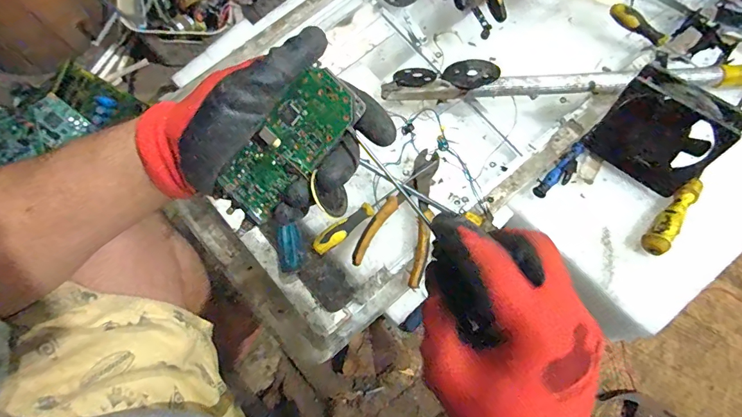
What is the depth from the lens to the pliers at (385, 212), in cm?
50.6
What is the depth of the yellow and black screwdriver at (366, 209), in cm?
50.8
